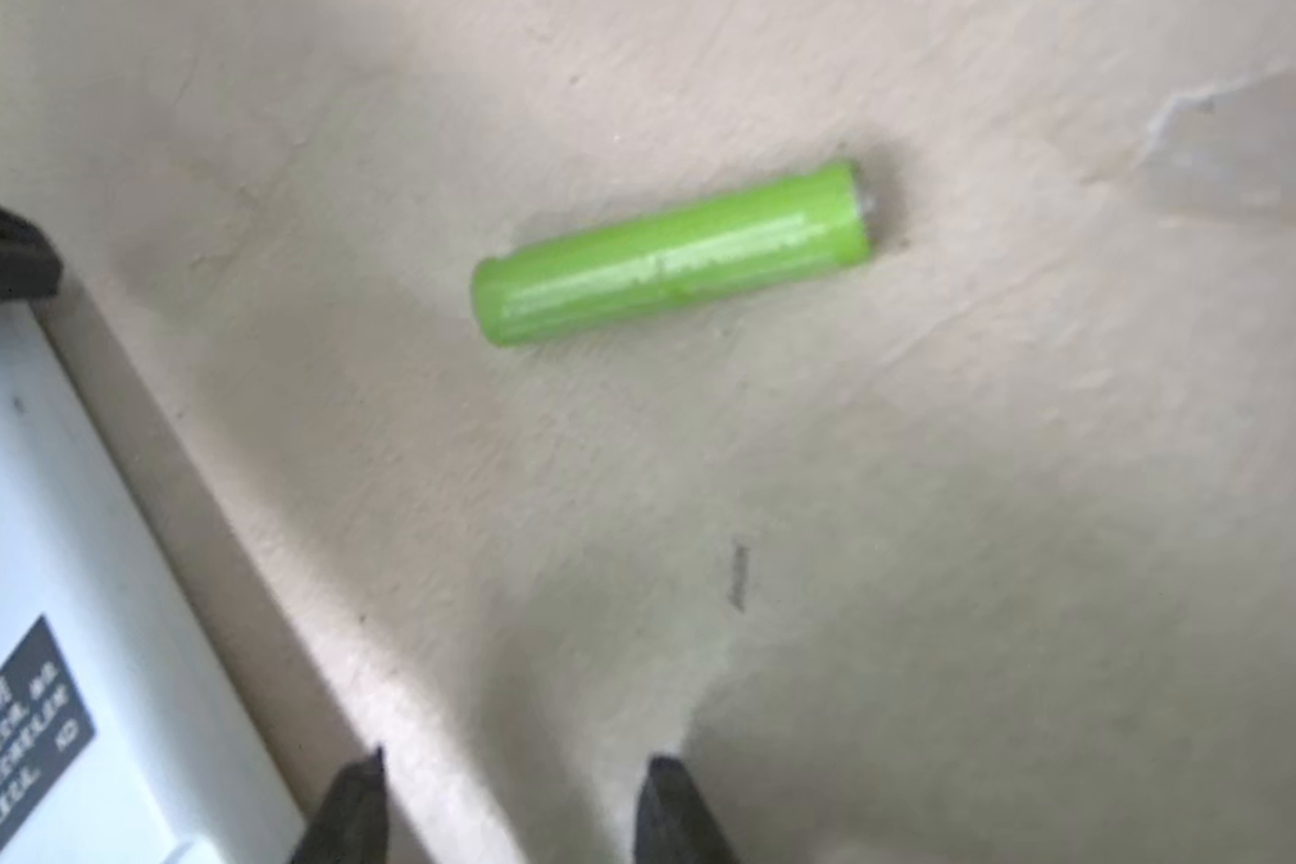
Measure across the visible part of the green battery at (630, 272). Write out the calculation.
Real size ≈ 4.4 cm
Opposite edges: (476, 315), (877, 205)
Size in pixels = √((877 - 476)² + (315 - 205)²) = 416 px
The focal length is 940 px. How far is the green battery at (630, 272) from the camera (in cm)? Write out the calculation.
Distance from the camera = focal length · real size / size in pixels = 940 · 4.4 / 416 = 9.9 cm
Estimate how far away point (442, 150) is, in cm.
12.5
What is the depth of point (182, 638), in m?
0.127
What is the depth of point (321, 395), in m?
0.128
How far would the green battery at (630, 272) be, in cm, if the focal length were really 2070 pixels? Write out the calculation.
Distance from the camera = focal length · real size / size in pixels = 2070 · 4.4 / 416 = 21.9 cm
